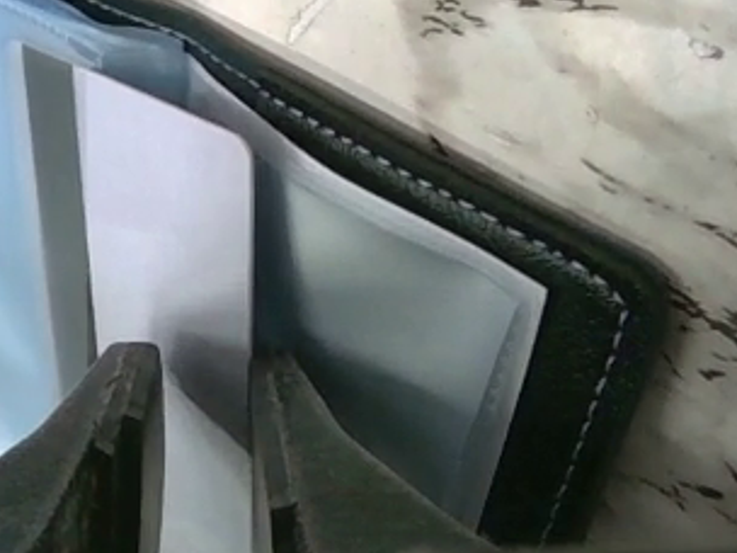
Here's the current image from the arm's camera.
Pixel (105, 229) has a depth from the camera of 154mm.
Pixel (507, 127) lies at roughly 113mm from the camera.
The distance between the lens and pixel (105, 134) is 146mm.
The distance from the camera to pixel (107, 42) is 144mm.
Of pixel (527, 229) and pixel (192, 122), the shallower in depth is pixel (527, 229).
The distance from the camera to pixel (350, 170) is 128mm.
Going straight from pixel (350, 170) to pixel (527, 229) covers 25mm.
